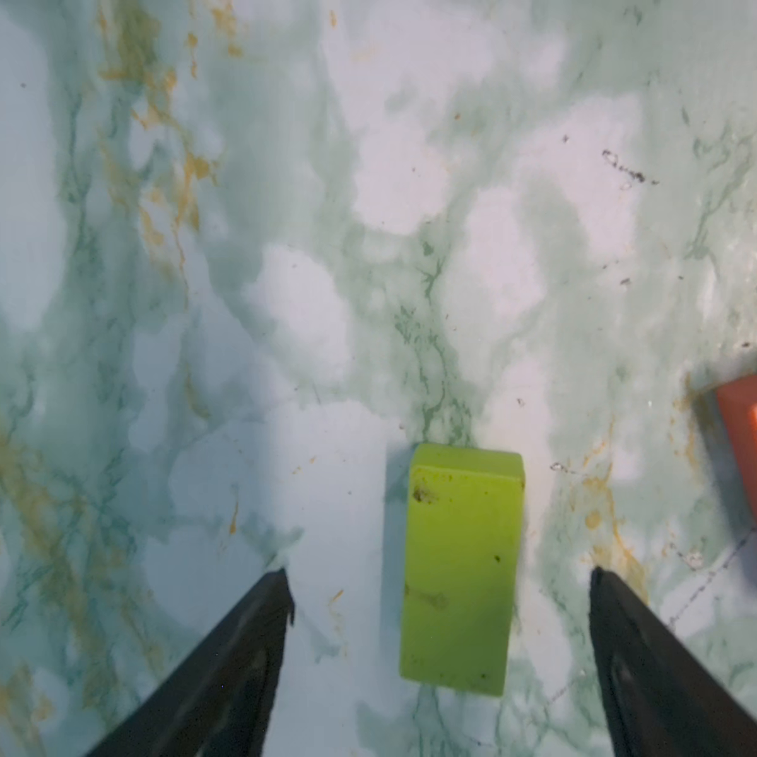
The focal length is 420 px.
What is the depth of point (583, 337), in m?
0.11
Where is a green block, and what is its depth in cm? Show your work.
Pixel: (467, 484)
Edges: (448, 686), (470, 449)
Size in pixels = sqrt((470 - 448)^2 + (686 - 449)^2) = 238 px
Real size ≈ 6.1 cm
Depth = focal length * real size / size in pixels = 420 * 6.1 / 238 = 10.8 cm
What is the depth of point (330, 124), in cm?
10.9
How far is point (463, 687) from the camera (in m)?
0.11
